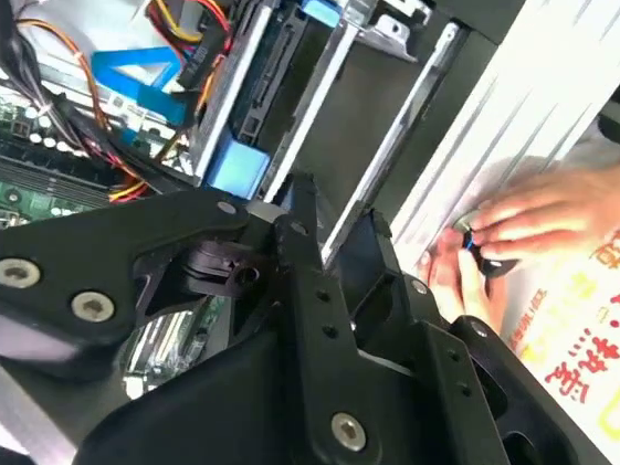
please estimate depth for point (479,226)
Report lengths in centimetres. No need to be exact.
The depth of point (479,226) is 47 centimetres.
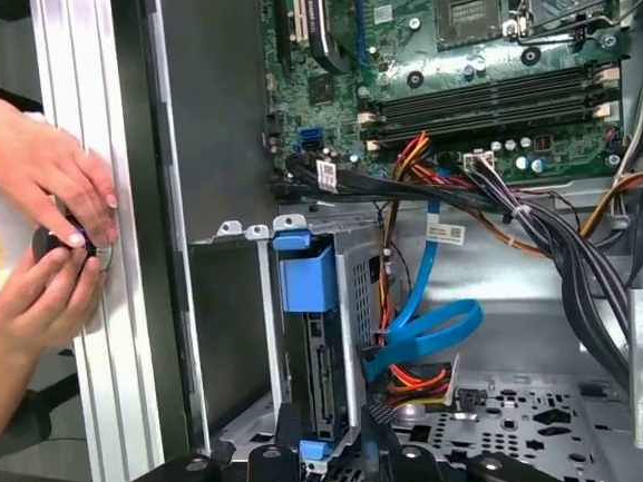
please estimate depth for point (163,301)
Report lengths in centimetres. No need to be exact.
The depth of point (163,301) is 22 centimetres.
